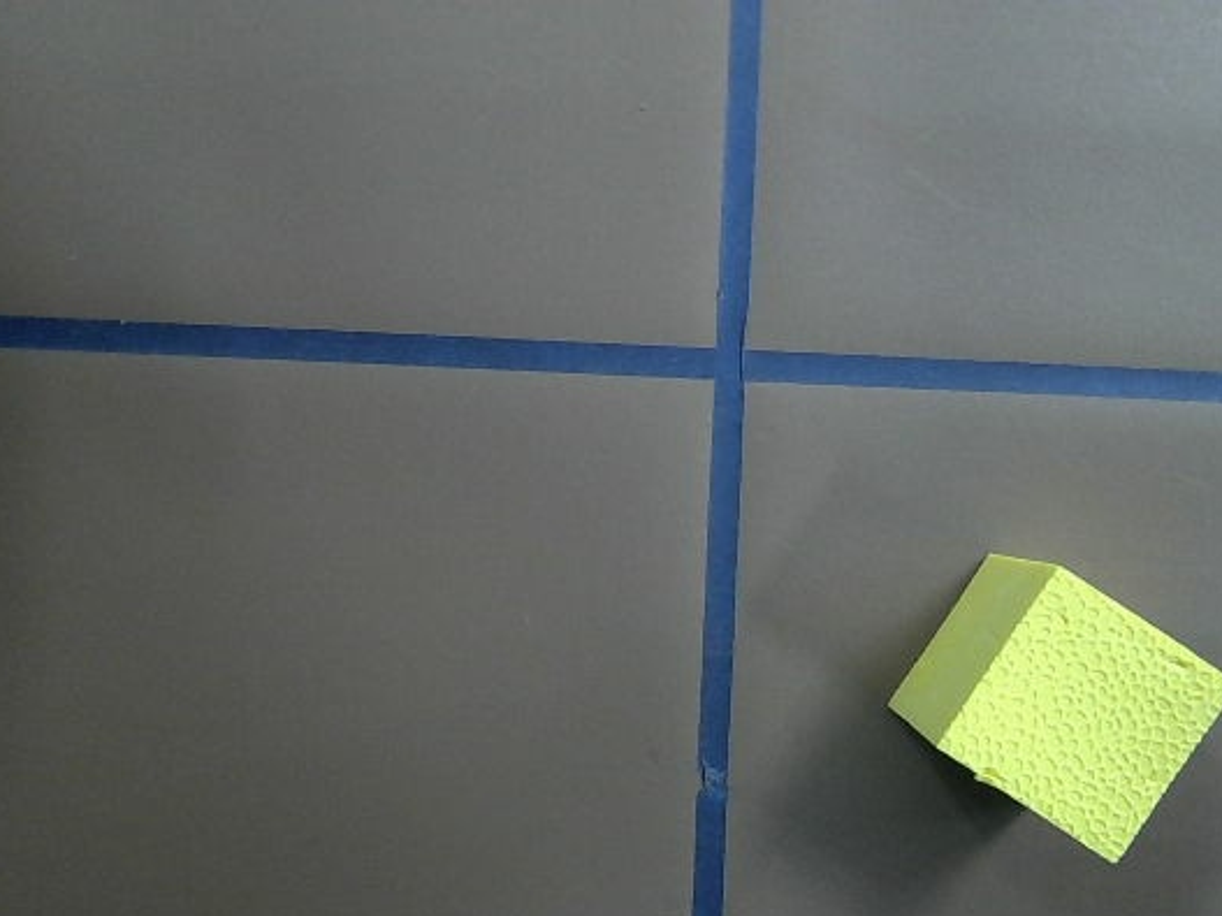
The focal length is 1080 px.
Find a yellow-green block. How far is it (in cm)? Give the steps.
Position in the image: (1065, 701)
Edges: (945, 622), (1176, 776)
Size in the image = sqrt((1176 - 945)^2 + (776 - 622)^2) = 278 px
True size: about 7.9 cm
Depth = focal length * true size / size in the image = 1080 * 7.9 / 278 = 30.7 cm
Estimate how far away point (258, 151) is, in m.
0.332
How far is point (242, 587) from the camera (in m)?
0.340
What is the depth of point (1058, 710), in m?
0.293
